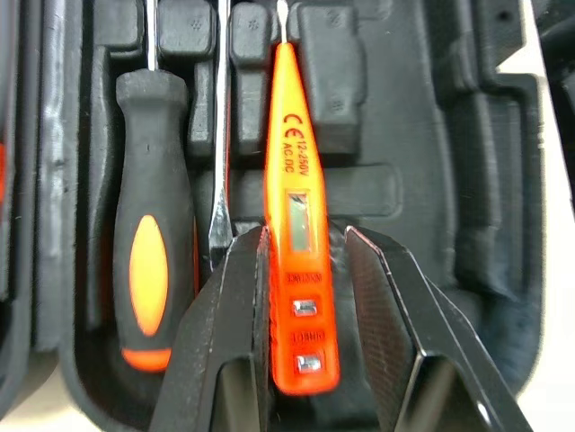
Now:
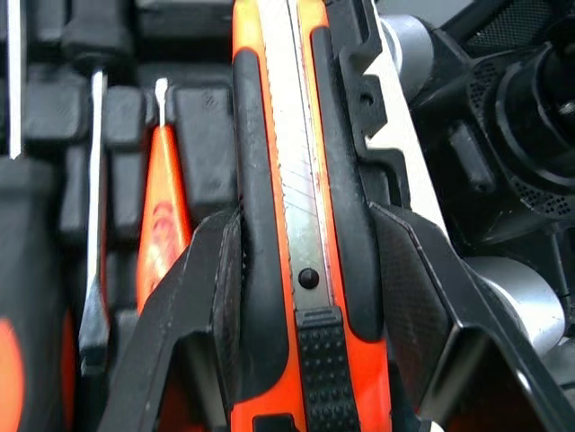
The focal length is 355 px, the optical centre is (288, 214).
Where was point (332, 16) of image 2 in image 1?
out of view
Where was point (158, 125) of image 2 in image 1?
[280, 43]
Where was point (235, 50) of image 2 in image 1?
out of view
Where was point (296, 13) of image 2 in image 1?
out of view
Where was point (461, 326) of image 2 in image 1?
on the gripper
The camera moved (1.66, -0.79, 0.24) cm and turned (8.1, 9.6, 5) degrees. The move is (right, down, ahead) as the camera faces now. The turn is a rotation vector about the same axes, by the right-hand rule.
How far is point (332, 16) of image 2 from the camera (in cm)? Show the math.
In image 1: out of view, so can't triangulate
Estimated depth ≈ 12.0 cm
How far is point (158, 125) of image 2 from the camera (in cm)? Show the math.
In image 1: (280, 43)
Lens distortion: small
With the camera's turn undone = (280, 43) rotated by (-8.1, -9.6, -5) degrees = (209, 102)
Disparity in x = 209 - 158 = 51 px
Pixels from centre = 209 - 288 = -79 px
Depth = (focal length × move right - pixels from centre × move ahead) / disparity = (355 × 1.66 - (-79) × 0.24) / 51 = (589.3 - (-18.96)) / 51 = 608.26 / 51 = 11.9 cm
